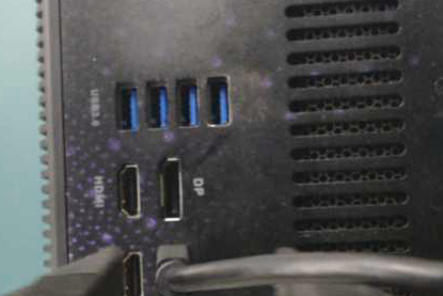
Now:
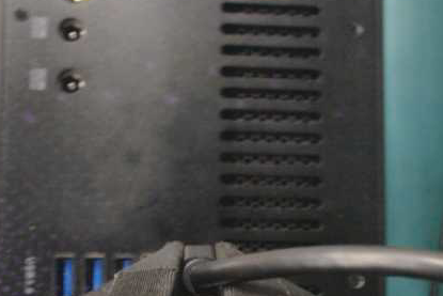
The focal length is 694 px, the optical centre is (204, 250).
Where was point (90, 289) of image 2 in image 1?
[156, 119]
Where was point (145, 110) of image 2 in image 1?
out of view
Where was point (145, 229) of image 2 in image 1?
[208, 50]
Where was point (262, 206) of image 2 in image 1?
[332, 15]
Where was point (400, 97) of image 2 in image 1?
out of view
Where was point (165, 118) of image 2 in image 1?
out of view
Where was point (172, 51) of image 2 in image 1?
out of view
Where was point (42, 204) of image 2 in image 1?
[103, 34]
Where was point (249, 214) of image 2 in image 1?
[318, 23]
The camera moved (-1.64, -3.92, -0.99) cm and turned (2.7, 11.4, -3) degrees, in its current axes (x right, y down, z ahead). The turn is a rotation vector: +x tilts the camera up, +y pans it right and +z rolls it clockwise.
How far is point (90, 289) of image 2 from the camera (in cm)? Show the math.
In image 1: (156, 119)
Lens distortion: small
Corrected for the turn = (156, 119) rotated by (-2.7, -11.4, 3) degrees = (21, 143)
Disparity in y = 143 - 289 = -146 px
Pixels from centre = 143 - 250 = -107 px
Depth = (focal length × move down - pixels from centre × move ahead) / disparity = (694 × (-3.92) - (-107) × (-0.99)) / (-146) = (-2720.48 - 105.93) / (-146) = -2826.41 / (-146) = 19.4 cm
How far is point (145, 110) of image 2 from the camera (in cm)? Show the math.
In image 1: out of view, so can't triangulate
Depth by eye ≈ 19.3 cm
